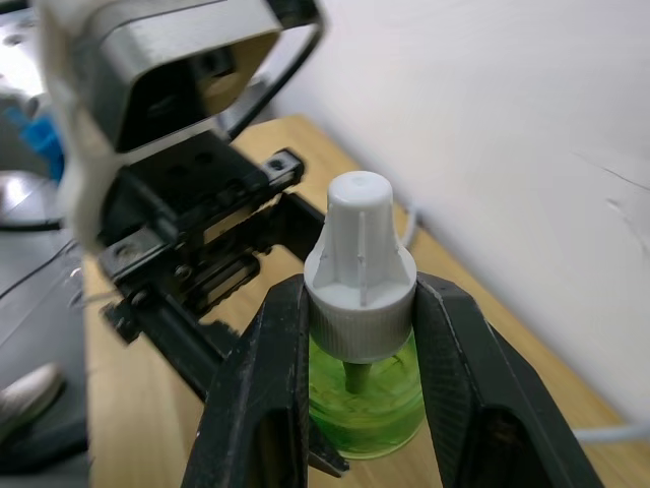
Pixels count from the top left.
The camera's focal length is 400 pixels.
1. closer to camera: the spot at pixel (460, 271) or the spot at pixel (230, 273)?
The spot at pixel (230, 273) sits closer.
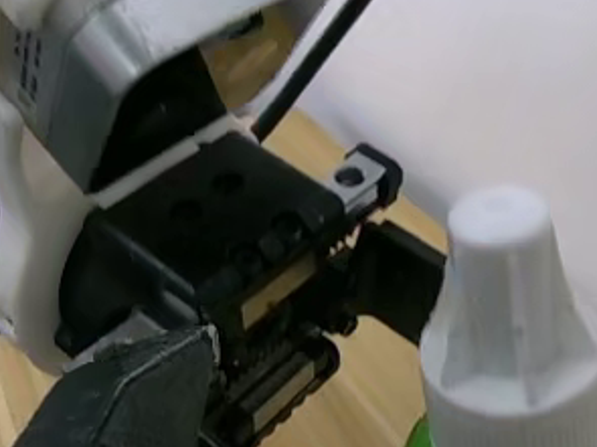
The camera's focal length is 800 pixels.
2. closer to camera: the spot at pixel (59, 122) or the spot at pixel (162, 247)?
The spot at pixel (59, 122) sits closer.
